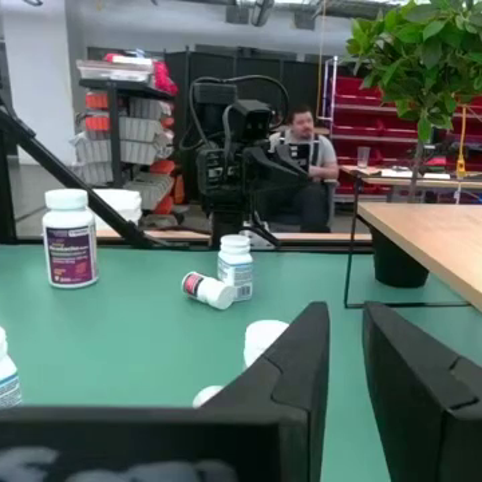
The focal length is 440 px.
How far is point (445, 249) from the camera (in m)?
0.370
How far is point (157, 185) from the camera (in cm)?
291.9
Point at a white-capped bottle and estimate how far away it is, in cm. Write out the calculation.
Pixel: (236, 259)
Endpoints: (235, 234), (235, 300)
Apparent span = 300 - 234 = 66 px
Actual span ~ 8.7 cm
Depth = focal length * actual span / apparent span = 440 * 8.7 / 66 = 58.0 cm
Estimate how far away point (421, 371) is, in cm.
6.8
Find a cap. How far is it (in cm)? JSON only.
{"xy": [63, 200], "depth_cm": 55.4}
